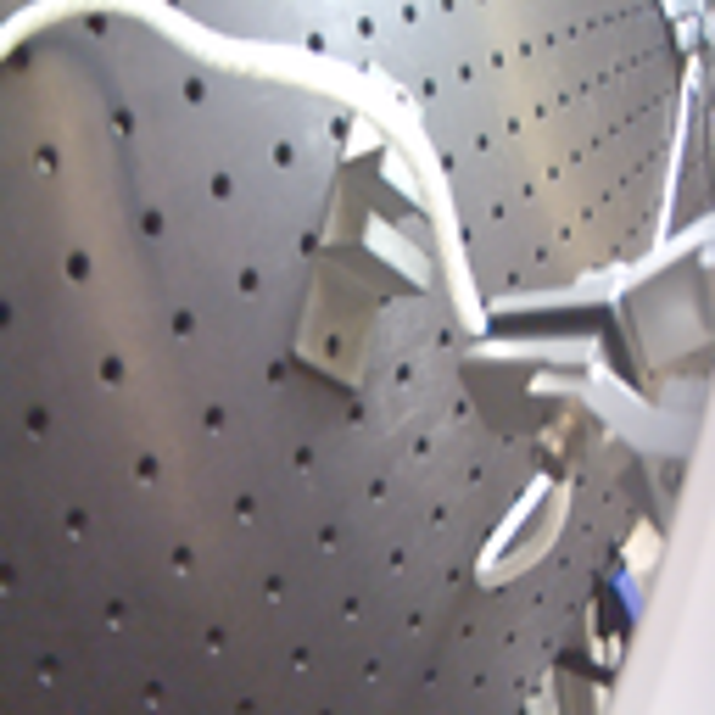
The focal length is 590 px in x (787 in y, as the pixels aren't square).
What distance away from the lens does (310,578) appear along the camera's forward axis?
19.9 cm

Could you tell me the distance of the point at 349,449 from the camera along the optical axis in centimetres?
20.8

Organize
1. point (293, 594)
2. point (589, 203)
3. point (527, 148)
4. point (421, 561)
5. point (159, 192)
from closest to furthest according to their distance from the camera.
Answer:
point (159, 192) < point (293, 594) < point (421, 561) < point (527, 148) < point (589, 203)

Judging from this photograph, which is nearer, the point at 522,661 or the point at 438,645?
the point at 438,645

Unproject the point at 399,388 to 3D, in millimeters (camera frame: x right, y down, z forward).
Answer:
(14, 7, 221)

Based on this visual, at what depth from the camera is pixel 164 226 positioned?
16.5cm

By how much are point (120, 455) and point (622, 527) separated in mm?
298

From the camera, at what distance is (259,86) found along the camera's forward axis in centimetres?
18.2

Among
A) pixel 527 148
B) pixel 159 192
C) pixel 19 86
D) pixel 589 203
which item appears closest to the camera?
pixel 19 86

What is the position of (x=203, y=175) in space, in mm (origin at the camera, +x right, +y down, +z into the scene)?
(-48, -43, 172)

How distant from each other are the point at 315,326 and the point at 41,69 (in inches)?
4.15

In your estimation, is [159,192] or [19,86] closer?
[19,86]

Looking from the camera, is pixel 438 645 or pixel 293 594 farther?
pixel 438 645

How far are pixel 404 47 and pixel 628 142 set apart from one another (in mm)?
186

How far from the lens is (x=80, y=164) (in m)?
0.148

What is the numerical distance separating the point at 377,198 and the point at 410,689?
0.149 m

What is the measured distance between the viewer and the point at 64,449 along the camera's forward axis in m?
0.148

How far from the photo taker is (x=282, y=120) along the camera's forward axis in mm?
187

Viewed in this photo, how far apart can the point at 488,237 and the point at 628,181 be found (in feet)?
0.465

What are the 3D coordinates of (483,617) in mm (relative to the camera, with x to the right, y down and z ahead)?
(55, 88, 257)

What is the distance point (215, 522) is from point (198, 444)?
2.0 cm

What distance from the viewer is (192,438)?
6.78 inches

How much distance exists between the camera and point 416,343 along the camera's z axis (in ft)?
0.742
